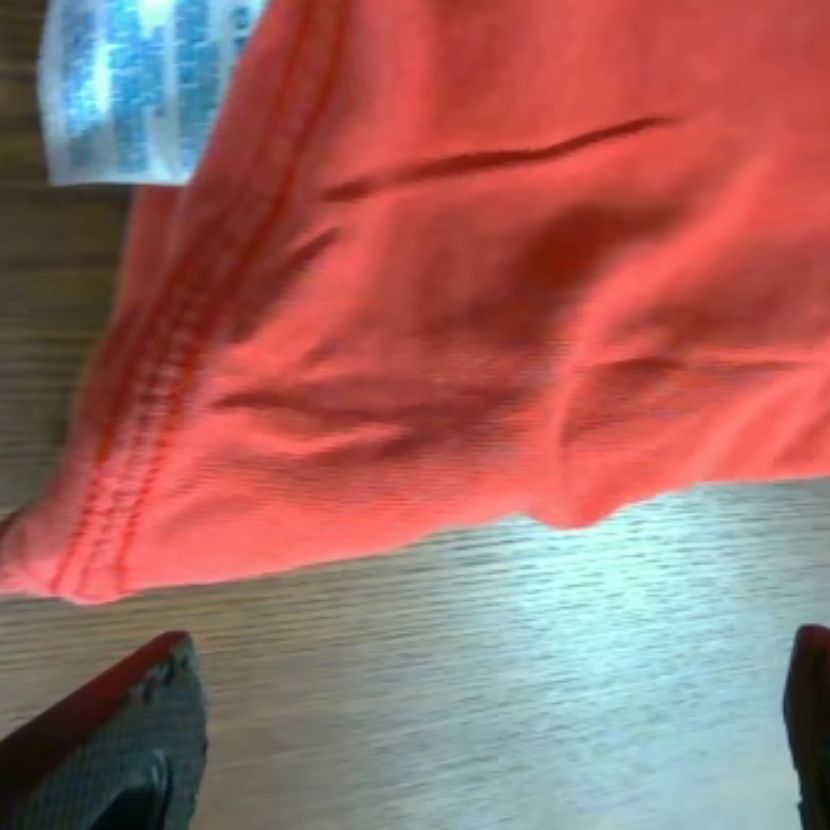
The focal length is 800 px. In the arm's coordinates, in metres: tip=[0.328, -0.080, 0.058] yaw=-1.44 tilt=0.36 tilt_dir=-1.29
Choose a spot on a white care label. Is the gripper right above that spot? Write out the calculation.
White care label: pixel (158, 6)
Going straight down, the gripper lands at: (402, 492)
Gap right in the image ≈ -0.028 m
Gap up in the image ≈ 0.074 m
Image right, in the arm's axes = (cos(yaw), sin(yaw)) = (cos(-1.44), sin(-1.44)) = (0.130, -0.991)
Image up, in the arm's axes = (-sin(yaw), cos(yaw)) = (0.991, 0.130)
Move = gap right × image right + gap up × image up = -0.028 × (0.130, -0.991) + 0.074 × (0.991, 0.130) = (0.070, 0.037) m
New position = tip + move = (0.328, -0.080) + (0.070, 0.037) = (0.398, -0.043) m
Distance to move = √(0.070² + 0.037²) = 0.079 m
Lined up (within 0.02 m)? 0.079 ≥ 0.02, so no
